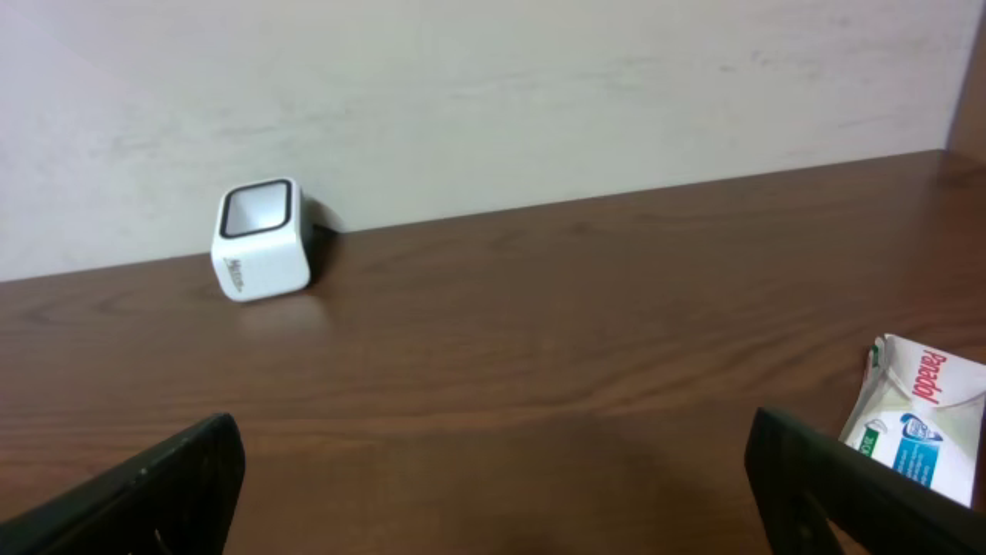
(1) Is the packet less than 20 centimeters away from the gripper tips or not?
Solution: No.
